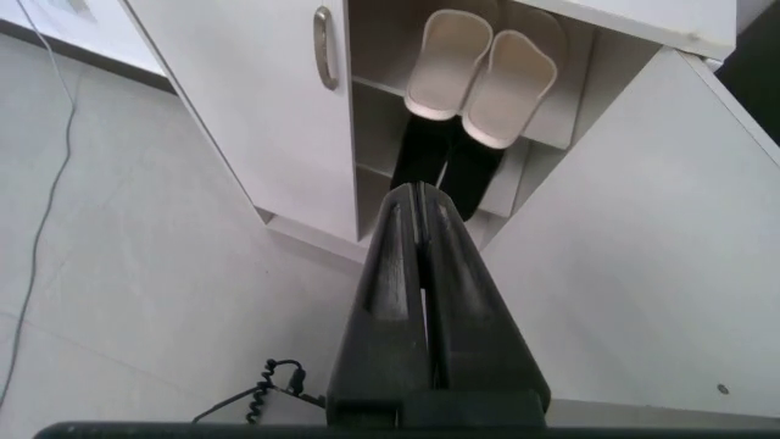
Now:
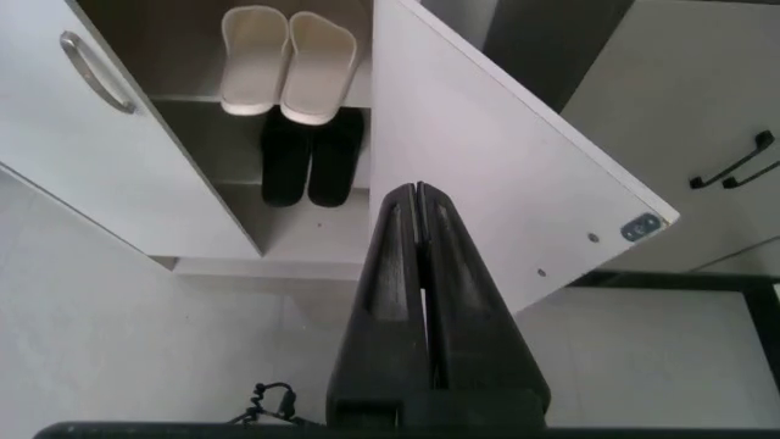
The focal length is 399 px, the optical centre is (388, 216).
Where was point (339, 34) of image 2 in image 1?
[539, 62]
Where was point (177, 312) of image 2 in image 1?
[259, 265]
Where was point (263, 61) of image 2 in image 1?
[454, 68]
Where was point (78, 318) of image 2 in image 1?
[176, 241]
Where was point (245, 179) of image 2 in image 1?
[378, 169]
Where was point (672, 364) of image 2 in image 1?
out of view
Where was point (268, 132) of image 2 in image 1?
[414, 130]
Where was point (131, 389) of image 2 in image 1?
[201, 321]
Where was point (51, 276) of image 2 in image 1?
[165, 195]
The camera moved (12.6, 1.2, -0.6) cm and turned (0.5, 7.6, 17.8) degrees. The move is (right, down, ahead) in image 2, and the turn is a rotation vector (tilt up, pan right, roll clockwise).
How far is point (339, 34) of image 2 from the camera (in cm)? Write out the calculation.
Match in image 1: (539, 62)
Lens distortion: small
Corrected for the turn = (539, 62) rotated by (-0.5, -7.6, -17.8) degrees = (431, 41)
Disparity in x = 431 - 339 = 92 px
Pixels from centre = 431 - 388 = 43 px
Depth = (focal length * move right - pixels from centre * move ahead) / disparity = (399 * 12.6 - 43 * (-0.6)) / 92 = (5027.4 - (-25.8)) / 92 = 5053.2 / 92 = 54.9 cm
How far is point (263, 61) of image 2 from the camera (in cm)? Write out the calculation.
Match in image 1: (454, 68)
Lens distortion: small
Corrected for the turn = (454, 68) rotated by (-0.5, -7.6, -17.8) degrees = (354, 68)
Disparity in x = 354 - 263 = 91 px
Pixels from centre = 354 - 388 = -34 px
Depth = (focal length * move right - pixels from centre * move ahead) / disparity = (399 * 12.6 - (-34) * (-0.6)) / 91 = (5027.4 - 20.4) / 91 = 5007 / 91 = 55.0 cm
